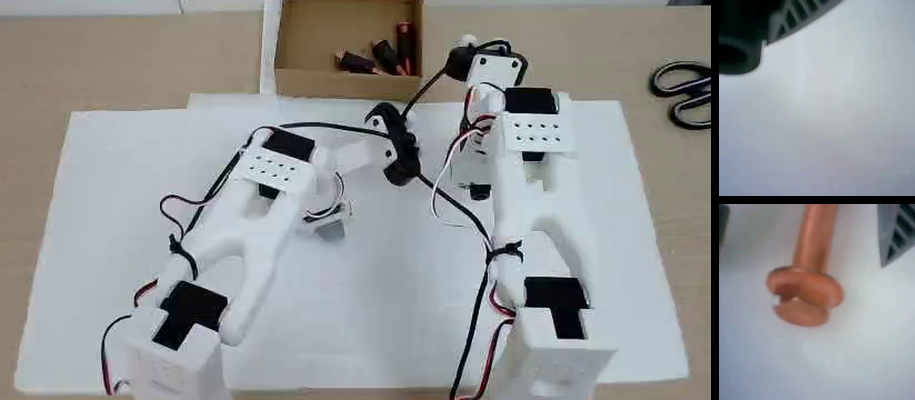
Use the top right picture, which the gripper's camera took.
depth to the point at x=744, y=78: 17.8 cm
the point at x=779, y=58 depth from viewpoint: 17.2 cm
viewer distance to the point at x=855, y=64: 17.1 cm
